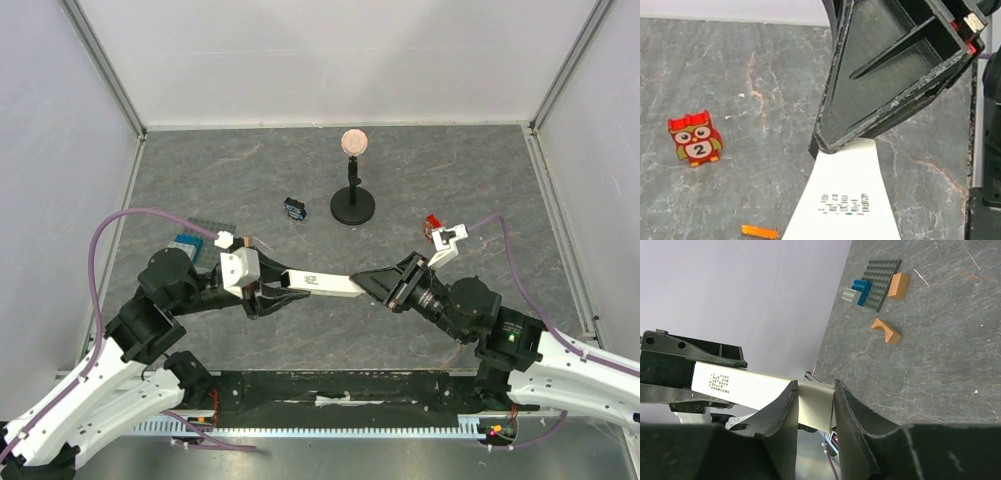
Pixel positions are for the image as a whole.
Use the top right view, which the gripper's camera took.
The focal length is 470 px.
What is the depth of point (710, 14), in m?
0.873
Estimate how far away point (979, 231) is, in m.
0.503
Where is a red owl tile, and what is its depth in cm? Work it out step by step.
Pixel: (694, 138)
Opposite edges: (676, 145), (719, 132)
Size in the image = sqrt((719 - 676)^2 + (145 - 132)^2) = 45 px
Actual size: about 5.2 cm
Distance from the camera = focal length * actual size / size in the image = 470 * 5.2 / 45 = 54.3 cm
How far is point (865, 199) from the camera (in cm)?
14.4
